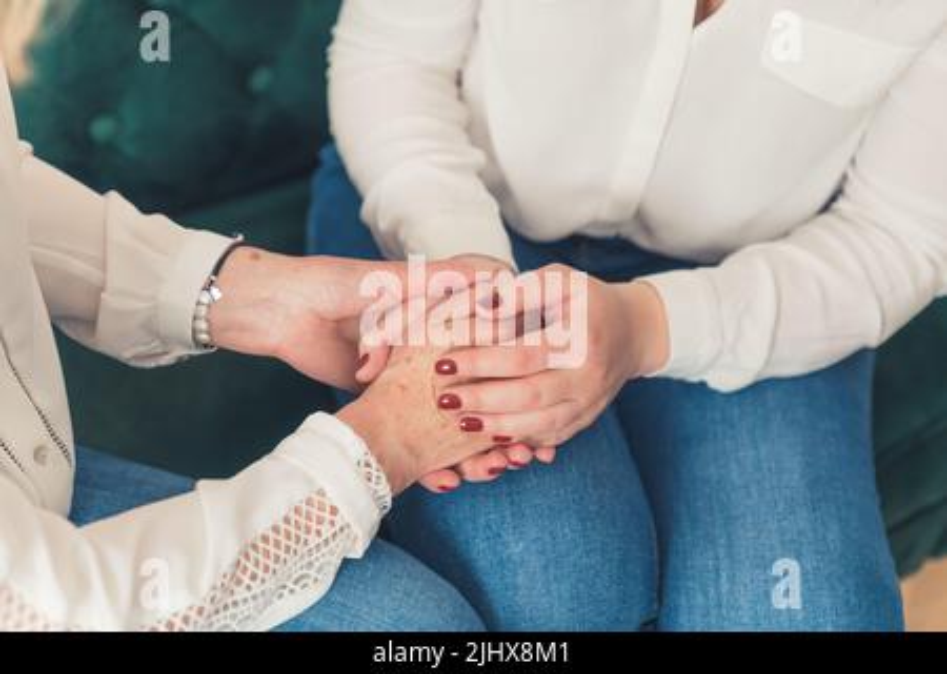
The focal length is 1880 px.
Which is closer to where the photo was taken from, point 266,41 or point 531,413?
Pretty sure it's point 531,413.

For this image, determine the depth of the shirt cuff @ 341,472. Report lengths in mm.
It's about 1059 millimetres away.

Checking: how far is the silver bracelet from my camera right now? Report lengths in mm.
1164 millimetres, roughly.

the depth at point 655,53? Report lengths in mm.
Its depth is about 1190 millimetres.

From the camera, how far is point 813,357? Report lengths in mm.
The depth is 1249 millimetres.

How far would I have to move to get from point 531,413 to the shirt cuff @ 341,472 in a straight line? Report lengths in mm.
That's roughly 141 millimetres.

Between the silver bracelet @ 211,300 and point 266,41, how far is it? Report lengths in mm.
253 millimetres or so.

